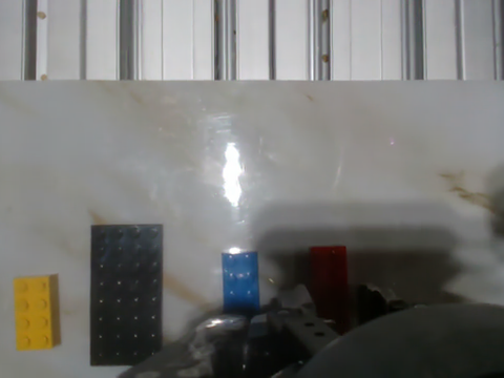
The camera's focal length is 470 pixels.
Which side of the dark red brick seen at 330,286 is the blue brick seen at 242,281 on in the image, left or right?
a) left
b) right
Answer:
a
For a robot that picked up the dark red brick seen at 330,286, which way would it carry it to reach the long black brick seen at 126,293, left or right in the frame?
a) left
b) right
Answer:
a
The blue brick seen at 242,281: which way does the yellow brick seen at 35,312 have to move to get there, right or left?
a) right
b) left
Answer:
a
